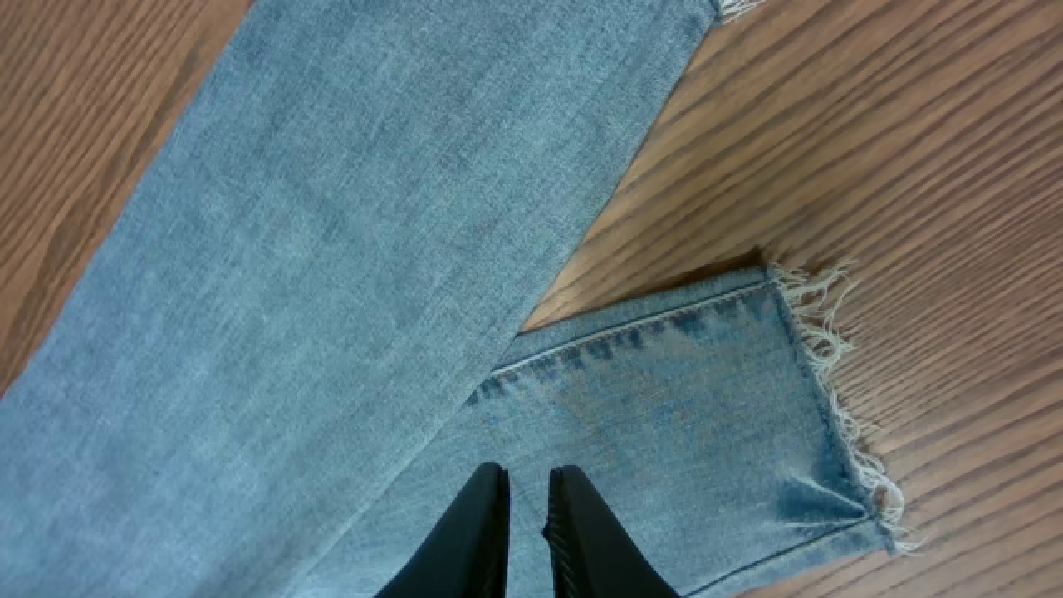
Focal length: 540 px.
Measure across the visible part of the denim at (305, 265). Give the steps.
True size ≈ 17.1 cm
Edges: (150, 166), (494, 386)
Size in pixels = √((494 − 150)² + (386 − 166)²) = 408 px
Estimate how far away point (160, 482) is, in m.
0.28
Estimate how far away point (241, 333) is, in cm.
23.9
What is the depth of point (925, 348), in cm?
19.2
